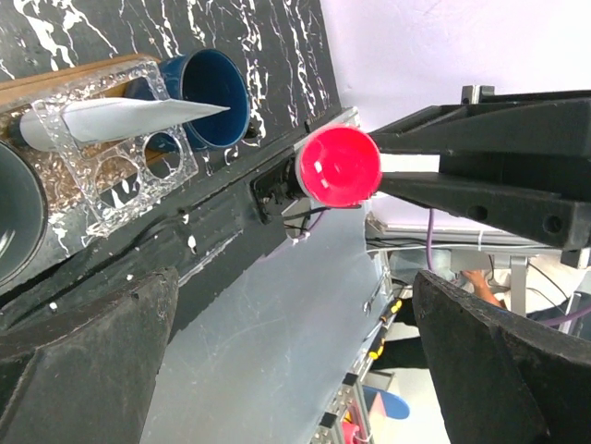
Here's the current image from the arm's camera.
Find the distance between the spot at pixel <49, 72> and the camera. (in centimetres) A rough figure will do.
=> About 32 cm
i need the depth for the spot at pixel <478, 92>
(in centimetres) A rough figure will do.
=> About 23 cm
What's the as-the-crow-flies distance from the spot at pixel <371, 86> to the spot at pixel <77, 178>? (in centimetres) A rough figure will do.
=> About 67 cm
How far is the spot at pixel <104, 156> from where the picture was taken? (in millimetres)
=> About 276 mm
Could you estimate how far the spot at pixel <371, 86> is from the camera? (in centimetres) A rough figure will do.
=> About 81 cm
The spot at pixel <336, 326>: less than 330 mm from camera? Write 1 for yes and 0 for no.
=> 0
